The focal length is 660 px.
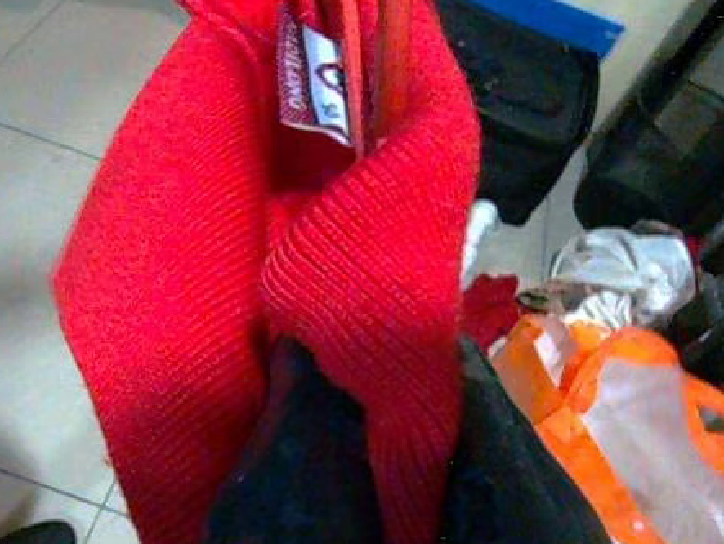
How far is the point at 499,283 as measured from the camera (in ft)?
3.610

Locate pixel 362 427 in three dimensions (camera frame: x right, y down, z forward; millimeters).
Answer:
(0, 15, 61)

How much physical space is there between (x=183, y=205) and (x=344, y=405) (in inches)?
2.03

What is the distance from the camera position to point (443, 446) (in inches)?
2.37

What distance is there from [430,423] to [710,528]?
0.876 meters

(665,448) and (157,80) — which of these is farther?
(665,448)

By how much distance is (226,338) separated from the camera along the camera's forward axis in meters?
0.089

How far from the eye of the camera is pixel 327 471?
0.057 meters

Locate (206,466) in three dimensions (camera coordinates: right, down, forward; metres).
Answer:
(-0.020, 0.025, 0.081)

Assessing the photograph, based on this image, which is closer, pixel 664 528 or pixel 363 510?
pixel 363 510

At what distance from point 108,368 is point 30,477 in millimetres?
879

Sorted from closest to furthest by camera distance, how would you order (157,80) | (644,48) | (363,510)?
(363,510)
(157,80)
(644,48)

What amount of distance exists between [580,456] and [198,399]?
2.348 ft

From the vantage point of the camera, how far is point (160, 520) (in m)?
0.082

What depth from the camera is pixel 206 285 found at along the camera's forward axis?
9.4cm

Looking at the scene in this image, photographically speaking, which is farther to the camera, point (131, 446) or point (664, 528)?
point (664, 528)

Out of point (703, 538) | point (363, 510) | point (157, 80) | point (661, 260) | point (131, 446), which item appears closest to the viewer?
point (363, 510)

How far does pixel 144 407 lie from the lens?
8.6 cm

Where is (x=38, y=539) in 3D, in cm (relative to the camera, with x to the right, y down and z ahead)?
(-39.9, 33.0, 77.2)

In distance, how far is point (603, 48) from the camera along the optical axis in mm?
1320

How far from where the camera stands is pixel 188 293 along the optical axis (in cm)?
9.2

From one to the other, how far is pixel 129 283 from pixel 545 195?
118.2 cm

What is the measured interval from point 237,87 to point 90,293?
0.047 meters
